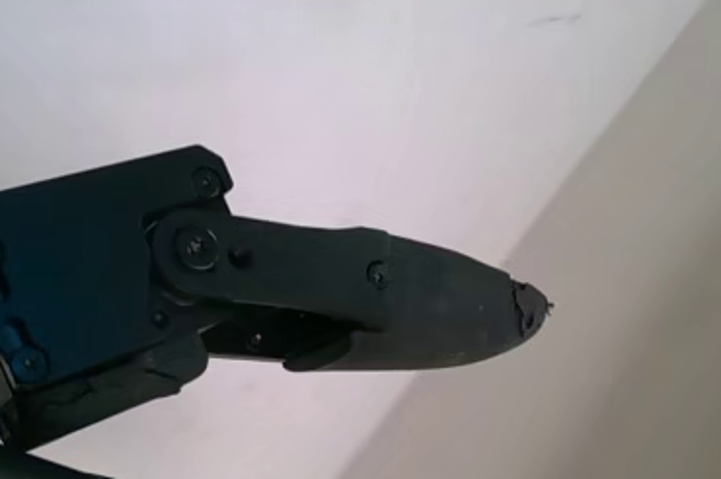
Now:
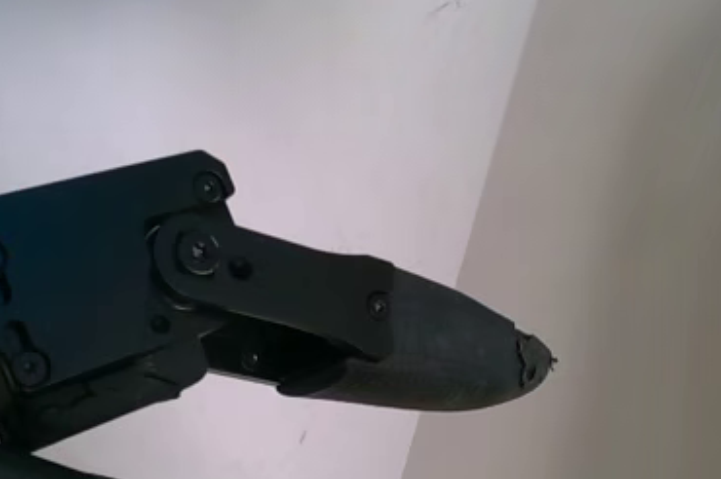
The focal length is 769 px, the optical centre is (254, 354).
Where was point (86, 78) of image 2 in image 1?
out of view
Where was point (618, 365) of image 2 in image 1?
[606, 440]
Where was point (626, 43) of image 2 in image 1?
out of view
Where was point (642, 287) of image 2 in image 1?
[660, 374]
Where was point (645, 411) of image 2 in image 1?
out of view
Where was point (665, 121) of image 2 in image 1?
out of view
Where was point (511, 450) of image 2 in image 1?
out of view
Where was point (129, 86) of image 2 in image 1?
out of view
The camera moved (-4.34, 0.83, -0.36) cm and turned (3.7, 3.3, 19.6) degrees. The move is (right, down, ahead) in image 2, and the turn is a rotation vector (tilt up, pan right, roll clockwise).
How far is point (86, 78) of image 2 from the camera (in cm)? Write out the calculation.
Match in image 1: out of view, so can't triangulate
Depth ≈ 26.6 cm
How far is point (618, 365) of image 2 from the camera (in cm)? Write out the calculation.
Match in image 1: (606, 440)
Lens distortion: small
Without the rotation = (606, 440) rotated by (-3.7, -3.3, -19.6) degrees = (572, 373)
Disparity in x = 572 - 618 = -46 px
Pixels from centre = 572 - 254 = 318 px
Depth = (focal length · move right - pixels from centre · move ahead) / disparity = (769 · (-4.34) - 318 · (-0.36)) / (-46) = (-3337.46 - (-114.48)) / (-46) = -3222.98 / (-46) = 70.1 cm
